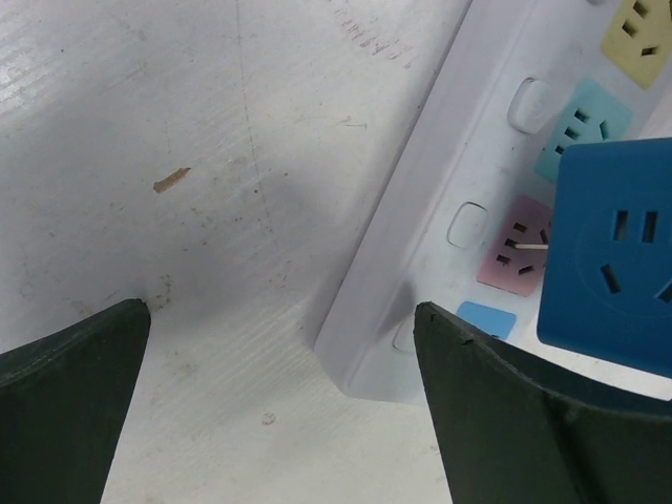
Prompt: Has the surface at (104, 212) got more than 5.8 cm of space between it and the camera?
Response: yes

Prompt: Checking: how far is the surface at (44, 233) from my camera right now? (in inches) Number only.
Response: 4.9

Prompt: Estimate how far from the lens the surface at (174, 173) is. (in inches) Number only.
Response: 5.3

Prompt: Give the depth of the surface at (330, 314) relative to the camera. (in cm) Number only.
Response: 17.7

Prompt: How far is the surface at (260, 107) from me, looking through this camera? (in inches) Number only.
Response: 5.5

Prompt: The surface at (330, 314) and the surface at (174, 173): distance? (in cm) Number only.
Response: 7.9

